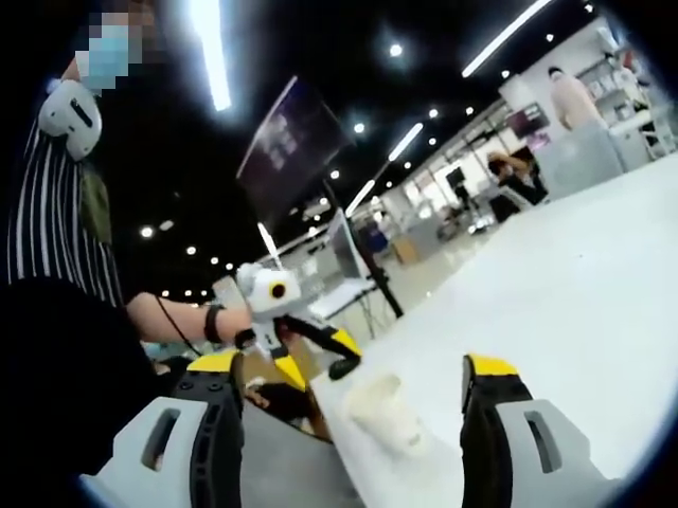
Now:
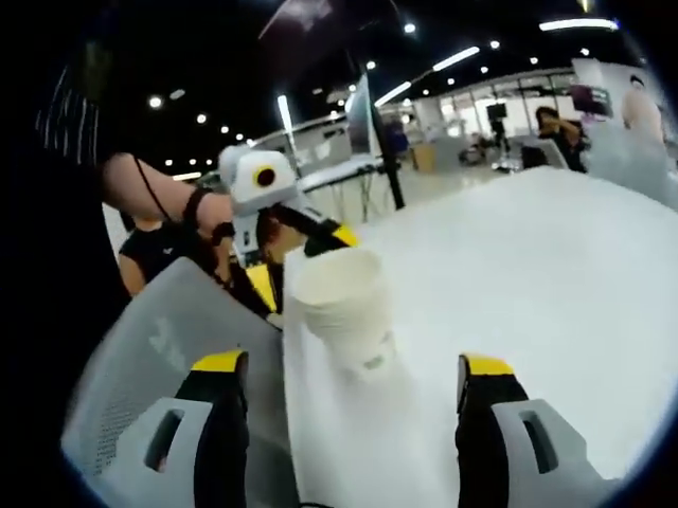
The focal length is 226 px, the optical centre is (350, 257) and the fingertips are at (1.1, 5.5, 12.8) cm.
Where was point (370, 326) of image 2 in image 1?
[403, 415]
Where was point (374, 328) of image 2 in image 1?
[407, 415]
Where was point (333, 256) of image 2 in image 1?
[357, 382]
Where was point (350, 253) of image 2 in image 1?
[372, 379]
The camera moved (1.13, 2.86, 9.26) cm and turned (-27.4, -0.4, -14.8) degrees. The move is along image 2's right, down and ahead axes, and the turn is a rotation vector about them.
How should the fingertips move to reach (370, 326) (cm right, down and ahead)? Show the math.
Match in image 1: (403, 415)
Lens distortion: too large to triangulate
Estimated depth ≈ 15.1 cm
Right of the camera ≈ 1.3 cm
Down from the camera ≈ 4.8 cm
From the fingertips = (right, down, depth) - fingertips = (1.3, 4.8, 15.1) - (1.1, 5.5, 12.8) = (0.2, -0.7, 2.3) cm
Would closing now pinch that exact spot? no
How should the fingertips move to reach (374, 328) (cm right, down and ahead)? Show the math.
Match in image 1: (407, 415)
Lens distortion: too large to triangulate
Estimated depth ≈ 15.4 cm
Right of the camera ≈ 1.7 cm
Down from the camera ≈ 5.1 cm
From the fingertips = (right, down, depth) - fingertips = (1.7, 5.1, 15.4) - (1.1, 5.5, 12.8) = (0.6, -0.4, 2.6) cm
Would closing now pinch that exact spot? no
